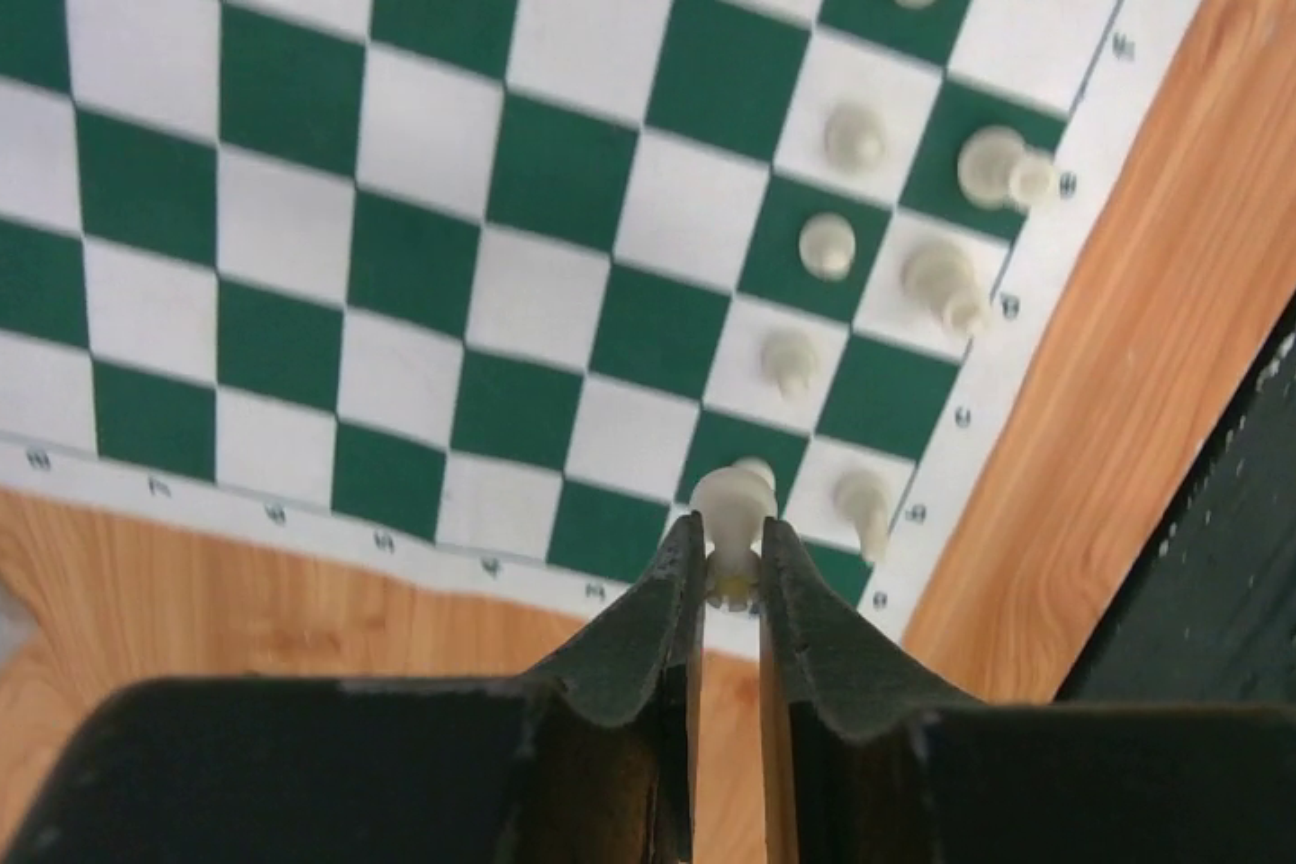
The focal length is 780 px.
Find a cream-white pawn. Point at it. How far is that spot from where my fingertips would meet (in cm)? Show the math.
Where the fingertips would meet: at (735, 531), depth ≈ 14.9 cm
Cream-white pawn: at (737, 490), depth ≈ 15.3 cm
Ahead = object depth - fingertip depth = 15.3 - 14.9 = 0.4 cm
Right of the fingertips ≈ 0.0 cm
Down from the fingertips ≈ -0.7 cm
Straight-line distance = √(ahead² + right² + down²) = √(0.4² + 0.0² + (-0.7)²) = 0.8 cm
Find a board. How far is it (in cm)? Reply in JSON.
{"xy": [387, 278], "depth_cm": 22.8}
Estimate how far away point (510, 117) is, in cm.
20.9
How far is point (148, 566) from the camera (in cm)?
27.1
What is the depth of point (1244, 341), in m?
0.241
